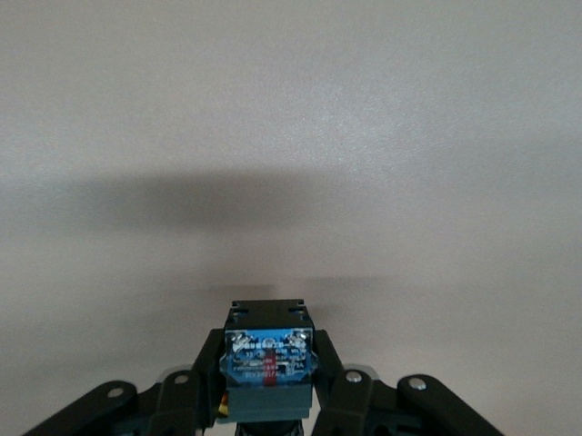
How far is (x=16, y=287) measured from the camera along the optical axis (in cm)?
18.5

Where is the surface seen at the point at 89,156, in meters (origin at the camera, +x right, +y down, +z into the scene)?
(-0.103, -0.032, 0.176)

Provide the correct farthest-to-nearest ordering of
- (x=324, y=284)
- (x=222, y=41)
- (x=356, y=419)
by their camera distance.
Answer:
(x=324, y=284) → (x=222, y=41) → (x=356, y=419)

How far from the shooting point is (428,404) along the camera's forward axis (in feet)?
0.324

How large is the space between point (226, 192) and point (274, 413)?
10.4 centimetres

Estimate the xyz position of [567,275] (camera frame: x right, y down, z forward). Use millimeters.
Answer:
(155, 32, 197)

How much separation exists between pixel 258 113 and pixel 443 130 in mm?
96

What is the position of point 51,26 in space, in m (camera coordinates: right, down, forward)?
(-0.115, -0.092, 0.167)

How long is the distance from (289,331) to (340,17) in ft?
0.488

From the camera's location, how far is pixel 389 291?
194 mm

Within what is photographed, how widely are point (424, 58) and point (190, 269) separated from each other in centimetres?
16.2

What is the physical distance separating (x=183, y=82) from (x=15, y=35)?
0.080m

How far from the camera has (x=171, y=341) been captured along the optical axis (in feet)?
0.632

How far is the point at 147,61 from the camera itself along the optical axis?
0.560 feet

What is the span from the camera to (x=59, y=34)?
0.549 ft

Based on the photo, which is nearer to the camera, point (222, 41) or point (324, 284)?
point (222, 41)

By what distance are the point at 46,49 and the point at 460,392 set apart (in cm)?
28.7

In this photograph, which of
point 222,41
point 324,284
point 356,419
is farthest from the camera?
point 324,284

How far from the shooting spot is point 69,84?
0.171 meters

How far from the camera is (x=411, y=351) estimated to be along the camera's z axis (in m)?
0.200

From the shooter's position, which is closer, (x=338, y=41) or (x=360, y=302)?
(x=338, y=41)

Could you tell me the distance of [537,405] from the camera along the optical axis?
20.8cm

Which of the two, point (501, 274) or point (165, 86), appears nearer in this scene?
point (165, 86)
